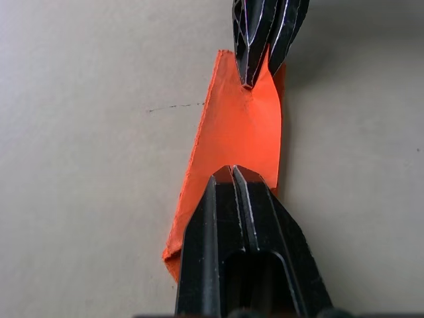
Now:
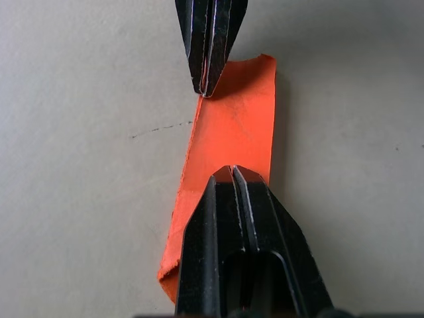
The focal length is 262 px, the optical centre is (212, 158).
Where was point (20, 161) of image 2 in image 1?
[38, 121]
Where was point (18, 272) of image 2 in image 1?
[21, 223]
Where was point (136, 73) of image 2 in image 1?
[160, 54]
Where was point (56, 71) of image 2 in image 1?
[85, 45]
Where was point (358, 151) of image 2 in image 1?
[375, 149]
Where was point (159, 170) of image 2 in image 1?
[173, 144]
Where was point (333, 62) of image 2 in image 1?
[355, 64]
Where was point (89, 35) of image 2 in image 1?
[120, 18]
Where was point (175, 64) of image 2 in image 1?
[199, 50]
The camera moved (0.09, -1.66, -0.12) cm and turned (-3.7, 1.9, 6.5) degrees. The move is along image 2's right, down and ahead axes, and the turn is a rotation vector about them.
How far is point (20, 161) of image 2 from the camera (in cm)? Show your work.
In image 1: (38, 121)
Lens distortion: small
With the camera's turn undone = (38, 121) rotated by (3.7, -1.9, -6.5) degrees = (19, 124)
Shift in y = 124 - 161 = -37 px
Pixels from centre = 124 - 158 = -34 px
Depth = (focal length * move down - pixels from centre * move ahead) / shift = (262 * (-1.66) - (-34) * (-0.12)) / (-37) = (-434.92 - 4.08) / (-37) = -439 / (-37) = 11.9 cm
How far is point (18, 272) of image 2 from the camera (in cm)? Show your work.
In image 1: (21, 223)
Lens distortion: small
With the camera's turn undone = (21, 223) rotated by (3.7, -1.9, -6.5) degrees = (19, 228)
Shift in y = 228 - 272 = -44 px
Pixels from centre = 228 - 158 = 70 px
Depth = (focal length * move down - pixels from centre * move ahead) / shift = (262 * (-1.66) - 70 * (-0.12)) / (-44) = (-434.92 - (-8.4)) / (-44) = -426.52 / (-44) = 9.7 cm
